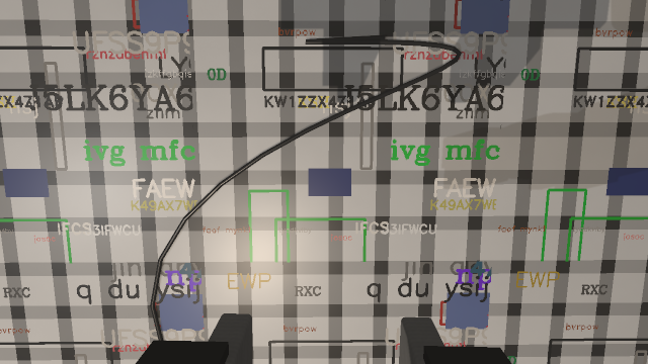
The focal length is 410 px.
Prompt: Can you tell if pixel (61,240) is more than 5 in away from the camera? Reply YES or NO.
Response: YES

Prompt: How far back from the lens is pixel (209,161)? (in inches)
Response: Pixel (209,161) sits about 11.1 in away.

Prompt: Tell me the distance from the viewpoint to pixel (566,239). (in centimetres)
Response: About 29.3 cm from the camera.

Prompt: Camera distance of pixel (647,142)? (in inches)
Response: Close to 11.1 in.

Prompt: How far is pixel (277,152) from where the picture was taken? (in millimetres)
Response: 281 mm from the camera.

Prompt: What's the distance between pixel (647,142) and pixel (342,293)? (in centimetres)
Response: Looks like 23.5 cm.

